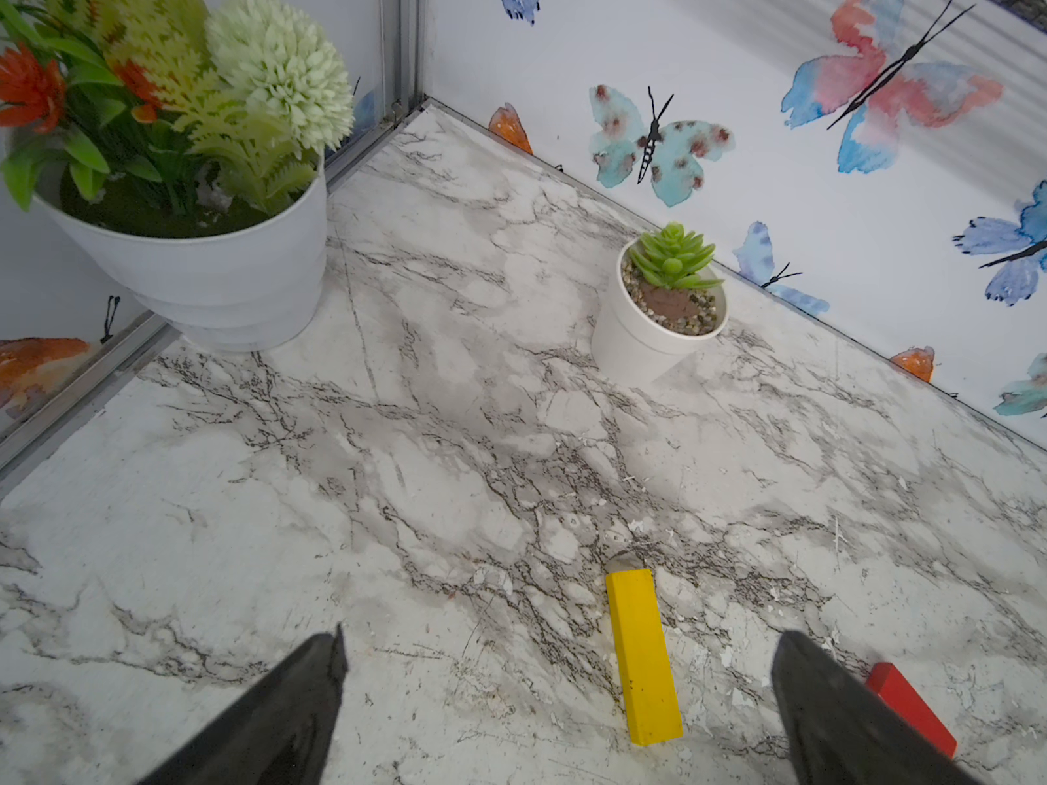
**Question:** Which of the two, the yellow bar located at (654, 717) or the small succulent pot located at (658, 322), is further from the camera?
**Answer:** The small succulent pot.

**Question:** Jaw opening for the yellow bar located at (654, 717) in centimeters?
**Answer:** 3.3 centimeters.

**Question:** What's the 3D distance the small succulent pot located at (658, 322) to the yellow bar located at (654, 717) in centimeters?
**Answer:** 23.9 centimeters.

